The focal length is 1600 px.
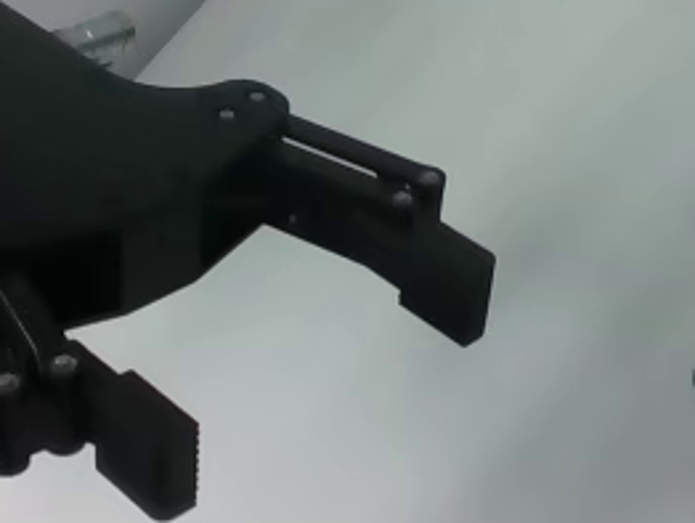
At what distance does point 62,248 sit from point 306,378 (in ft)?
0.829

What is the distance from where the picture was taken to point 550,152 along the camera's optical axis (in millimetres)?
518

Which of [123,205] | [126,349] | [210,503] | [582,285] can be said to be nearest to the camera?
[123,205]

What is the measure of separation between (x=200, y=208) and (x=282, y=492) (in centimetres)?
21.5

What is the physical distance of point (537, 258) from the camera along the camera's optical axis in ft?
1.595

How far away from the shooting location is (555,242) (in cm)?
48.5

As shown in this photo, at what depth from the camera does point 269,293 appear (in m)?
0.591

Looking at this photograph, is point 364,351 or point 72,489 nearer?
point 364,351

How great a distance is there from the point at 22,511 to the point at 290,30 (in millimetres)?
251

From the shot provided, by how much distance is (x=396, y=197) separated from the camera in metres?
0.321

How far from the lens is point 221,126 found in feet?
1.046

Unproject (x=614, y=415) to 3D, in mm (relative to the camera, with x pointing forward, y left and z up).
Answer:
(419, -69, -40)

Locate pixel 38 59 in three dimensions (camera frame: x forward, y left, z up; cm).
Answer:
(33.0, 6.4, 4.2)

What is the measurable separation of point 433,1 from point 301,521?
9.80 inches

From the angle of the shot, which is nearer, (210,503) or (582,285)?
(582,285)

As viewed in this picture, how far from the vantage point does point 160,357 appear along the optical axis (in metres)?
0.620

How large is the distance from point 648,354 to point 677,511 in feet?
0.175

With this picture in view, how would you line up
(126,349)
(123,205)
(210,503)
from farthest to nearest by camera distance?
1. (126,349)
2. (210,503)
3. (123,205)

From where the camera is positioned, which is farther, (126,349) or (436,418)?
(126,349)

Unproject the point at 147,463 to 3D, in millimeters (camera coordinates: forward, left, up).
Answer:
(270, 33, -33)

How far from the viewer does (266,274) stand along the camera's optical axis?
1.973ft

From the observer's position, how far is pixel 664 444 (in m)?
0.400

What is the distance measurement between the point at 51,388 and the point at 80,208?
0.037 metres
